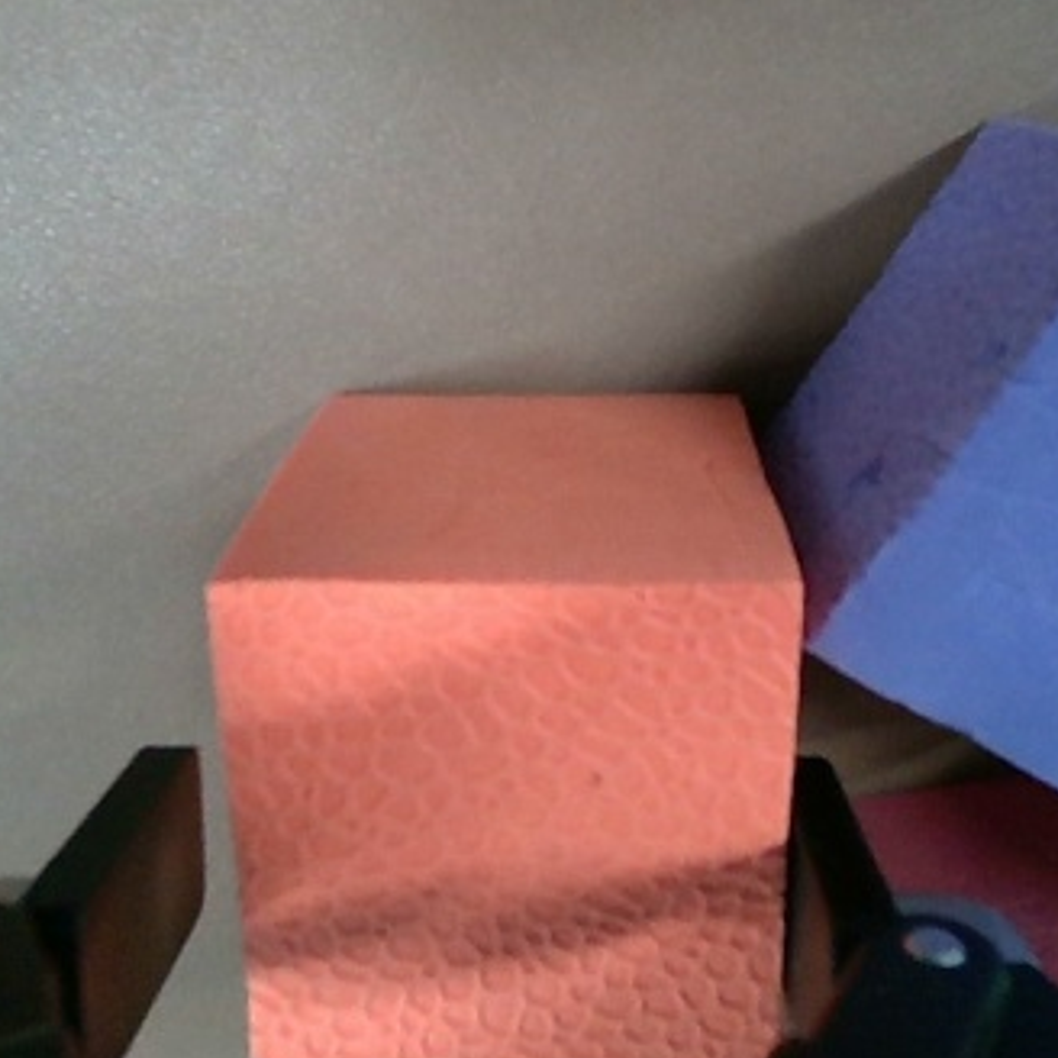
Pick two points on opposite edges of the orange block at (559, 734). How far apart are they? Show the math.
True size ≈ 5.8 cm
Endpoints: (219, 731), (793, 737)
Size in the image = √((793 - 219)² + (737 - 731)²) = 574 px
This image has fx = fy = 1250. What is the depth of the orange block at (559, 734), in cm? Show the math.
Distance from the camera = focal length × true size / size in the image = 1250 × 5.8 / 574 = 12.6 cm
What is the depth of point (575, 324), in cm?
17.9
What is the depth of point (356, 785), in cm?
12.7
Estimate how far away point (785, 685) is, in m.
0.124
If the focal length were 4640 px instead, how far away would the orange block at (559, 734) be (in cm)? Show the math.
Distance from the camera = focal length × true size / size in the image = 4640 × 5.8 / 574 = 46.9 cm
